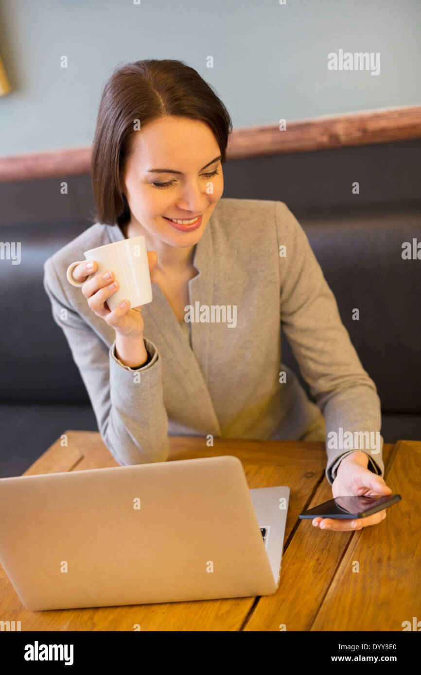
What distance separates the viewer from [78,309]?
51.6 inches

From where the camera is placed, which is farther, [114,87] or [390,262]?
[390,262]

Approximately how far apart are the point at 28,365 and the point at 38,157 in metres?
0.69

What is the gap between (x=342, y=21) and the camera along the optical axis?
5.72 feet

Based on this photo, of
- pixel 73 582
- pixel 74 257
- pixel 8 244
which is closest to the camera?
pixel 73 582

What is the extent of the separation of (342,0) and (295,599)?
157 centimetres

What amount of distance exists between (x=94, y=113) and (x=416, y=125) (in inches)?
38.6

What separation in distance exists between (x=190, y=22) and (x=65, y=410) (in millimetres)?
1266

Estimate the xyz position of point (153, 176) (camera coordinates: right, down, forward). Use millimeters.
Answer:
(-99, -281, 1104)

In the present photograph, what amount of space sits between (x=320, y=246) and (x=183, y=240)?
0.66m

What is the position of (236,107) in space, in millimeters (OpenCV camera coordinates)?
(76, -683, 1876)

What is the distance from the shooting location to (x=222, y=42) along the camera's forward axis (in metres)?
1.84

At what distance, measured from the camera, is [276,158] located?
1.87 meters

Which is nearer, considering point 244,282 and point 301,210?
point 244,282

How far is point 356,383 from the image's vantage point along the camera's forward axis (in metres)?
1.24

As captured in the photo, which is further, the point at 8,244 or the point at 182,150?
the point at 8,244

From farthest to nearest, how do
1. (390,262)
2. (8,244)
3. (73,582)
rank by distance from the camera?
1. (8,244)
2. (390,262)
3. (73,582)

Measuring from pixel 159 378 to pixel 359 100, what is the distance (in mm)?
1100

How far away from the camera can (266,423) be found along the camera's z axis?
152 centimetres

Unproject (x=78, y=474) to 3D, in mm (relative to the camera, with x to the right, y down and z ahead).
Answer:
(-158, 164, 755)

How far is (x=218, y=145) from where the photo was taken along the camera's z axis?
1.16 m

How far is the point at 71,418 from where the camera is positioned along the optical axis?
2.06 metres

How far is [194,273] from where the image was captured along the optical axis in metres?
1.37
